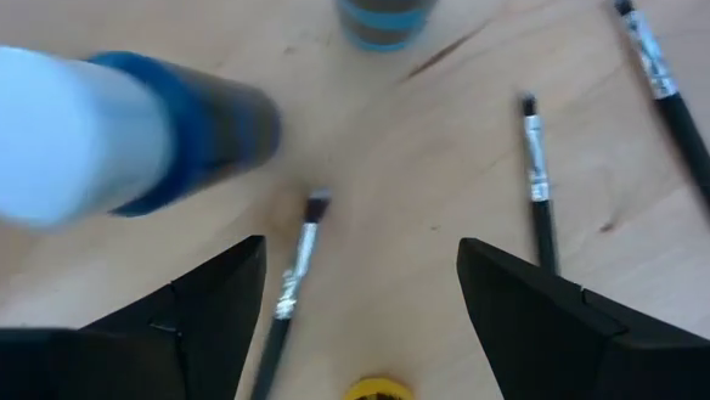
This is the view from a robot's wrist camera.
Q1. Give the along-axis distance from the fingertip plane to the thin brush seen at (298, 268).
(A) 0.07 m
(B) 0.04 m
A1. B

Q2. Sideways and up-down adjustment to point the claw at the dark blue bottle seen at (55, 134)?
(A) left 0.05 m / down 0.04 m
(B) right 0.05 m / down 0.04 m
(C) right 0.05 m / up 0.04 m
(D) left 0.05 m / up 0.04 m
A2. D

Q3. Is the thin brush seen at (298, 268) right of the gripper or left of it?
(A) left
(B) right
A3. A

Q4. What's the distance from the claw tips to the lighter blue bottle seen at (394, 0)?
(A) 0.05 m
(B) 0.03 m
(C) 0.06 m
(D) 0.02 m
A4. C

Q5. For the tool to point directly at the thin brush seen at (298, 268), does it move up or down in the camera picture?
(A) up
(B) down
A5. B

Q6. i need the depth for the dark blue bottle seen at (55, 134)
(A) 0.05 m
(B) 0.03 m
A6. A

